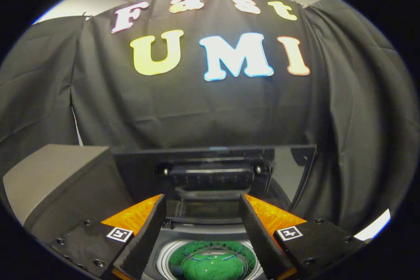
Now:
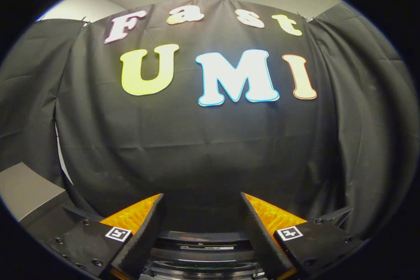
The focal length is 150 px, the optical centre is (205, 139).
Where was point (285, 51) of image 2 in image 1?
[280, 34]
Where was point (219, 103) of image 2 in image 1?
[221, 78]
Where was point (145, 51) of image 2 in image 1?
[153, 37]
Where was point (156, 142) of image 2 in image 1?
[169, 114]
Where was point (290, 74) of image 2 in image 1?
[284, 54]
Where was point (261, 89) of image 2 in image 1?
[257, 66]
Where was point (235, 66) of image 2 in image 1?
[234, 47]
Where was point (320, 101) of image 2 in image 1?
[314, 78]
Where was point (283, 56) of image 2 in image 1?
[278, 38]
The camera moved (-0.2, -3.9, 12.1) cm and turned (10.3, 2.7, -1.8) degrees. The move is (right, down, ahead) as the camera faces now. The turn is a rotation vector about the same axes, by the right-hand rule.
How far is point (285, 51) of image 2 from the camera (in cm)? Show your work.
Same point in image 1: (280, 34)
Lens distortion: too large to triangulate
Estimated depth ≈ 57.8 cm
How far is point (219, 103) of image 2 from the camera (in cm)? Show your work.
Same point in image 1: (221, 78)
Lens distortion: too large to triangulate
Estimated depth ≈ 63.3 cm
